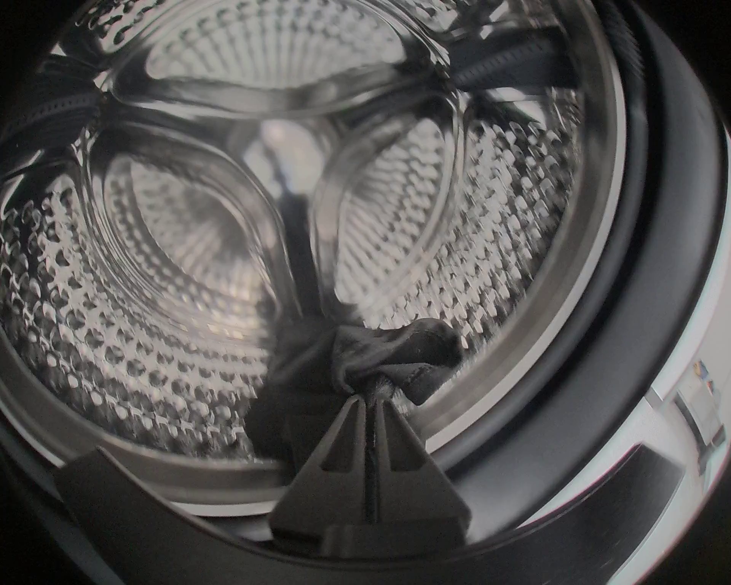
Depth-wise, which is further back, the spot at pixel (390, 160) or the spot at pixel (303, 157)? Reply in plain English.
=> Of the spot at pixel (390, 160) and the spot at pixel (303, 157), the more distant from the viewpoint is the spot at pixel (390, 160).
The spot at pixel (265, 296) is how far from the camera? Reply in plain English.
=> Along the camera's viewing axis, the spot at pixel (265, 296) is 24.7 centimeters out.
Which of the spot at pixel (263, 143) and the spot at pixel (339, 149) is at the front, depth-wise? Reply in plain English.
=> Measured from the camera, the closer of the spot at pixel (263, 143) and the spot at pixel (339, 149) is the spot at pixel (263, 143).
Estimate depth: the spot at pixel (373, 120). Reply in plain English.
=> The camera is separated from the spot at pixel (373, 120) by 16.3 centimeters.
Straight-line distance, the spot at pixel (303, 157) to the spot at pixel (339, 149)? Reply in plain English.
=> The direct distance between the spot at pixel (303, 157) and the spot at pixel (339, 149) works out to 3.6 centimeters.
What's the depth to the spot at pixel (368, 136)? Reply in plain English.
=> The spot at pixel (368, 136) sits 17.3 centimeters from the camera.
